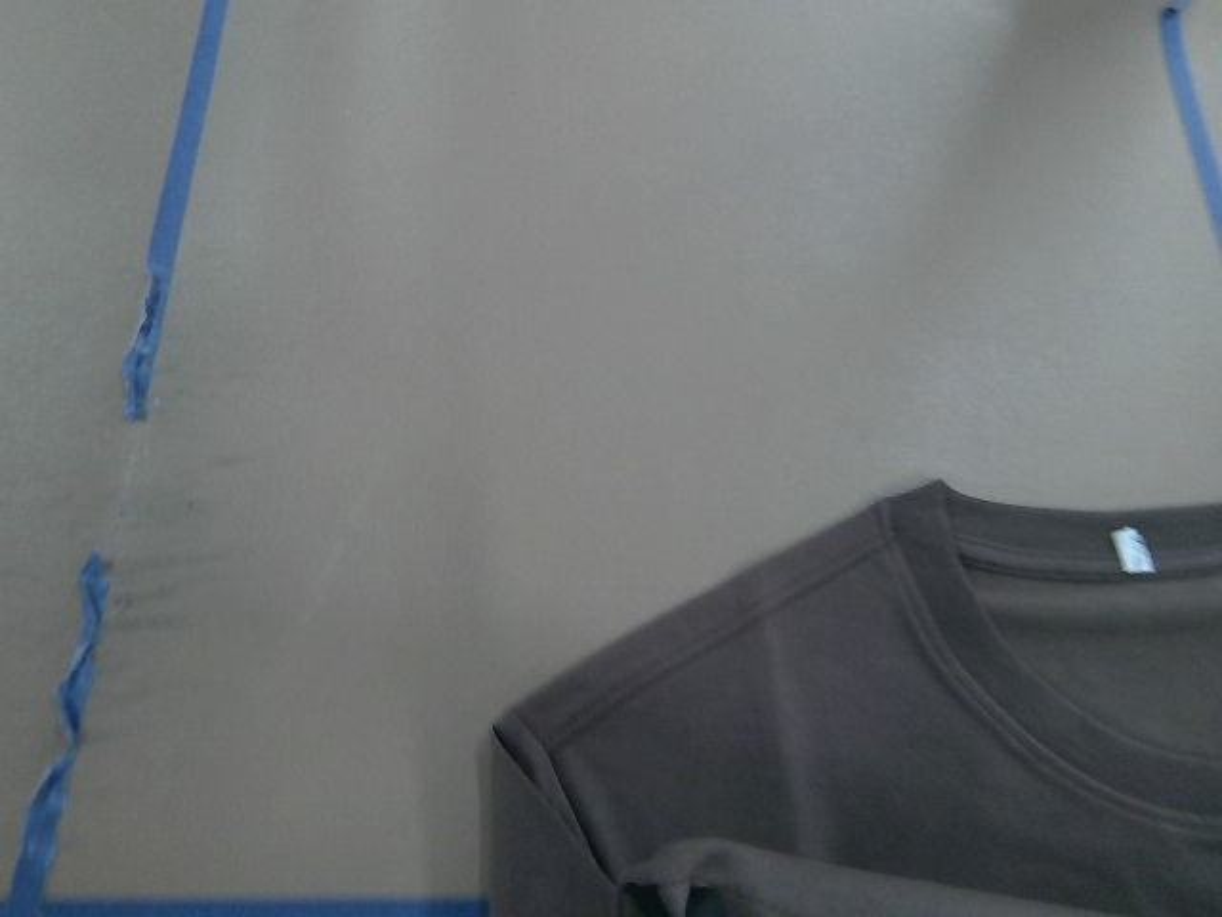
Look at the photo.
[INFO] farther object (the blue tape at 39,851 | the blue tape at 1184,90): blue tape at 1184,90
